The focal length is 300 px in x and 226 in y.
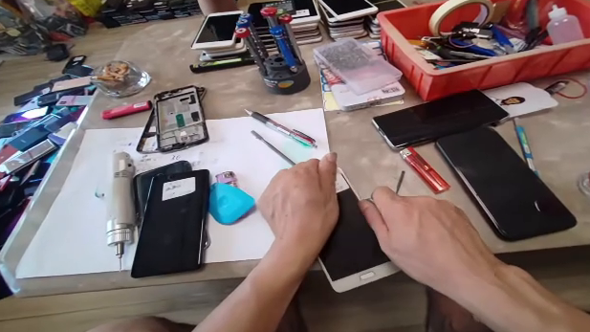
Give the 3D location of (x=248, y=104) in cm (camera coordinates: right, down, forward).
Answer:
(-7.4, -13.3, 47.4)

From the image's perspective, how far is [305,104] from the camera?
0.45 meters

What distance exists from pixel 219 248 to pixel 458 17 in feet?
1.90

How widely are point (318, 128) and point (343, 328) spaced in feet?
1.92

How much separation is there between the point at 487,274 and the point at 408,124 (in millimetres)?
314

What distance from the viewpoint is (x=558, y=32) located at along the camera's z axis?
37.9cm

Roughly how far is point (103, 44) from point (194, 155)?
59.64 inches

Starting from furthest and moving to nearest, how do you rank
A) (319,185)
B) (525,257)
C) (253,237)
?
(525,257), (253,237), (319,185)

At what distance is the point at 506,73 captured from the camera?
36.5 centimetres

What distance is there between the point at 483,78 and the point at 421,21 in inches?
7.30

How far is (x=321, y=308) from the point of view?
0.70m

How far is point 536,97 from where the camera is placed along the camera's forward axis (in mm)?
368

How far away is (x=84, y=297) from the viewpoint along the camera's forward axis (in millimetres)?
758

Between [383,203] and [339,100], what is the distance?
0.752 feet

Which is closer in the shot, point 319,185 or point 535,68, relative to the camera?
point 319,185

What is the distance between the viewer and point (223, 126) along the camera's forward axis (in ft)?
1.50

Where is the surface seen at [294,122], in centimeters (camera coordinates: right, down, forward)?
(0.0, -8.5, 43.0)

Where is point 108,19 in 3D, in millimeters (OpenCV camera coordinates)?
(-952, -991, 1480)

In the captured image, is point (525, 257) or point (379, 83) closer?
point (379, 83)

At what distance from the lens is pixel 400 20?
0.44 metres

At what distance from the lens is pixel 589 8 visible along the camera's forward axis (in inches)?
13.35

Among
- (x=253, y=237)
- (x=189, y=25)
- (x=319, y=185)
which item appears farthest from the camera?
(x=189, y=25)
